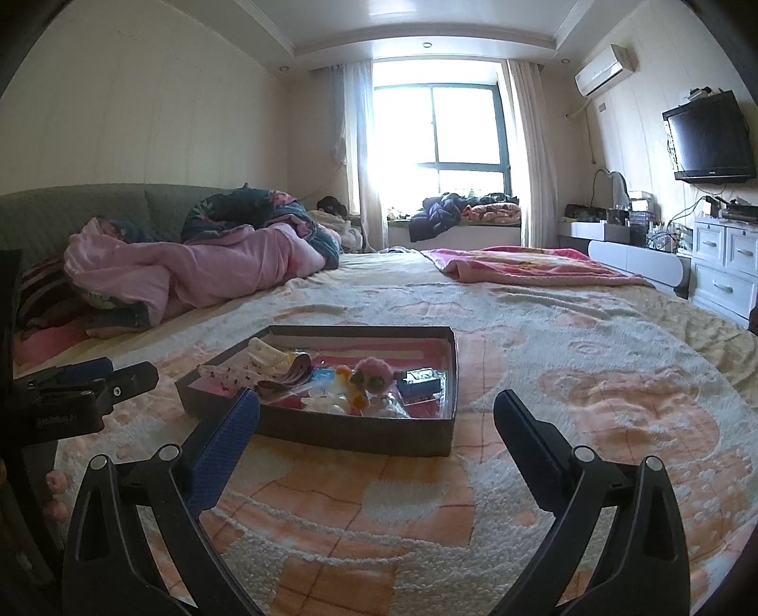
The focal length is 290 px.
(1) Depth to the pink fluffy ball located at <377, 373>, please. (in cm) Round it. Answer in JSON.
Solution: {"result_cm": 28}
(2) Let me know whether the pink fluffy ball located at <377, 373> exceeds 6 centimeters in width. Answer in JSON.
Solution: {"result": false}
